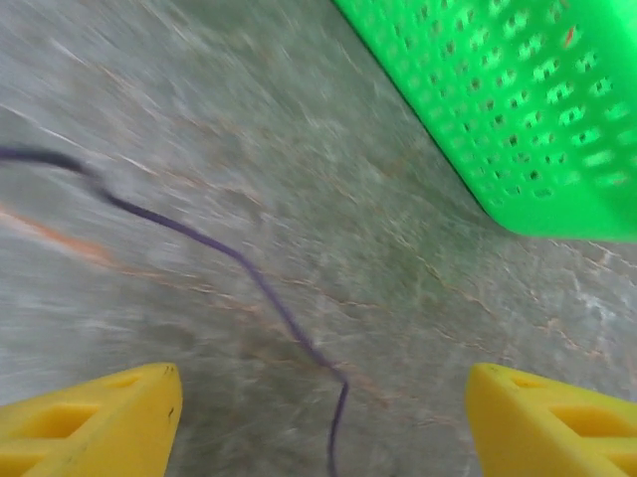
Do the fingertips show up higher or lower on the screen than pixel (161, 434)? In the photo, the fingertips appear higher than pixel (161, 434).
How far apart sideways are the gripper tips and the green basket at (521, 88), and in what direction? 5.6 cm to the right.
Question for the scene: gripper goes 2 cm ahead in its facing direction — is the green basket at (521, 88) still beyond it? Yes
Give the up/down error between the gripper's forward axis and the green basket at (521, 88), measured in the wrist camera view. Nudge it 6.2 cm up.
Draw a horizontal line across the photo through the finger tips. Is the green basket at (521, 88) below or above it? In the photo, the green basket at (521, 88) is above the finger tips.
